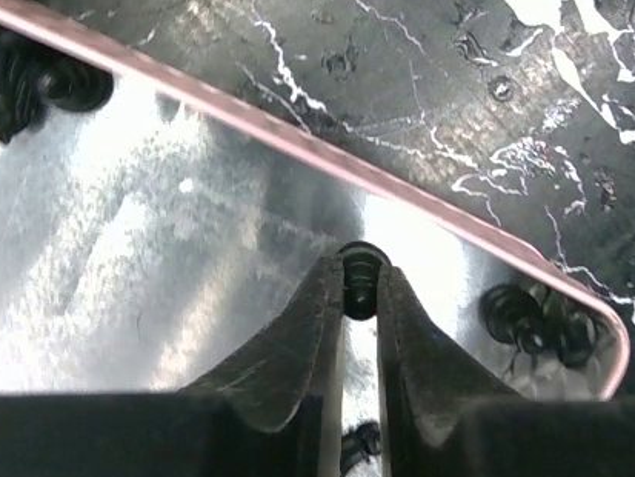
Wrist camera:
Operator: Given 100 mm, is pixel (x=240, y=114) nearer the camera than that? True or false?
Robot: false
Operator: So how far is pixel (x=197, y=188) from pixel (x=26, y=325)? Give it in mm.
Robot: The vector from pixel (x=197, y=188) to pixel (x=26, y=325) has a length of 57 mm.
Operator: Tell me the distance from the viewpoint to pixel (x=80, y=337). Give it in mm.
Robot: From the look of it, pixel (x=80, y=337) is 182 mm from the camera.
